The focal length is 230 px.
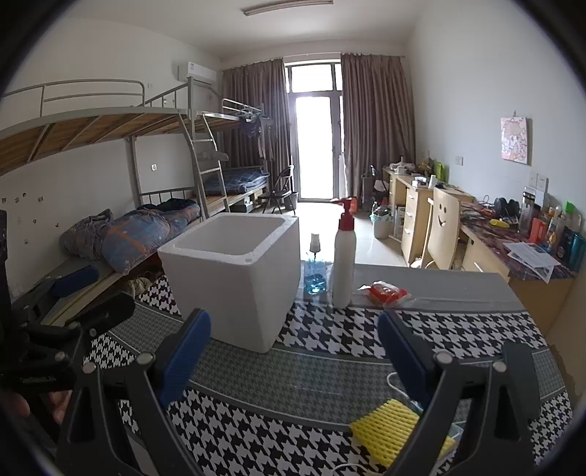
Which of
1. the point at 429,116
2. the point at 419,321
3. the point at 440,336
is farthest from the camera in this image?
the point at 429,116

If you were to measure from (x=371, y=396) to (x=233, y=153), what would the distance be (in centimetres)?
417.6

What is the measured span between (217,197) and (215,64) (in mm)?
2751

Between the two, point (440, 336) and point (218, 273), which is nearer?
point (218, 273)

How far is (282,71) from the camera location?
9.523 ft

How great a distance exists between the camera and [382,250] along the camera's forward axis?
7.205 ft

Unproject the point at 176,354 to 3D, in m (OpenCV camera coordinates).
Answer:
(-0.045, 0.041, 0.072)

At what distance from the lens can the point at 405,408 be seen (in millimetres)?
187

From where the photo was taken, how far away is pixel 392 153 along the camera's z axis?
312.5 centimetres

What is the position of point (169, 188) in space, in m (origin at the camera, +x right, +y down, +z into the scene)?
(-1.689, -0.845, 2.660)

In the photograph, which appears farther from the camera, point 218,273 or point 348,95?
point 348,95

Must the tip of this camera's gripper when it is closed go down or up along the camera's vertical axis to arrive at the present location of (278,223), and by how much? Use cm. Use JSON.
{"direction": "up", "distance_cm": 8.2}

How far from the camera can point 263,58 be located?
9.272ft

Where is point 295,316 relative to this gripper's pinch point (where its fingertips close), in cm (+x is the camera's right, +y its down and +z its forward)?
(0.3, 8.2, 25.9)

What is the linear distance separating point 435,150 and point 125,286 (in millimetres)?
3478

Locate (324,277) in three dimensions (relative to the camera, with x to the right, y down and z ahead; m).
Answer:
(0.061, 0.054, 0.439)

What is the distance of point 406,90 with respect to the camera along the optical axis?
2581 millimetres

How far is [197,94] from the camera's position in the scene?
109.61 inches

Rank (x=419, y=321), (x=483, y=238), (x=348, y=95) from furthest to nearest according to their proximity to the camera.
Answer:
(x=348, y=95)
(x=483, y=238)
(x=419, y=321)

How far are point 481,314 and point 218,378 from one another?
1.608ft

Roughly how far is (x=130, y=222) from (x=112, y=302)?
4.695 ft

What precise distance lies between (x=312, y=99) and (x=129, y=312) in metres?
4.050

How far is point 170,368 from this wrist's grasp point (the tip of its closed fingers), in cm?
7.9

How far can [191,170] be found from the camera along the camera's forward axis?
10.056 feet

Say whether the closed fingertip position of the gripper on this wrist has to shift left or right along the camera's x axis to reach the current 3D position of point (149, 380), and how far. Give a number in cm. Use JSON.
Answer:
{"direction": "left", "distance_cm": 5.1}

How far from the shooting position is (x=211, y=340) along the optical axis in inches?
13.14

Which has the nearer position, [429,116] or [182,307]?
[182,307]
